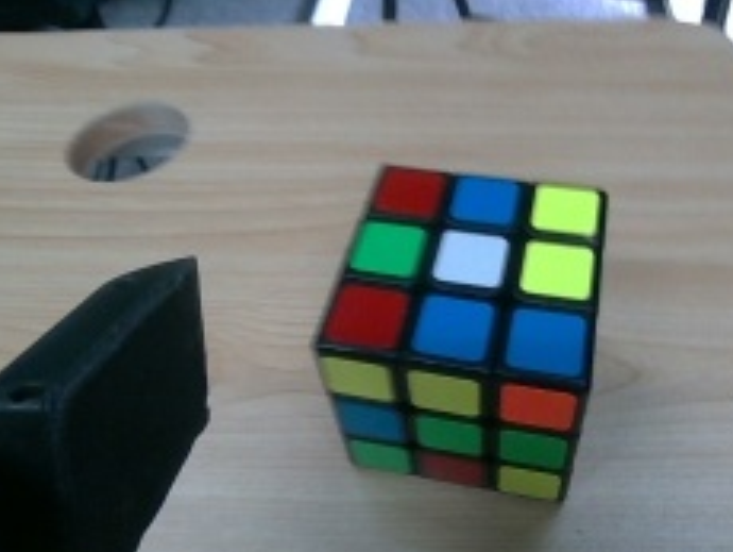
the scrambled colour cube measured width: 5 centimeters
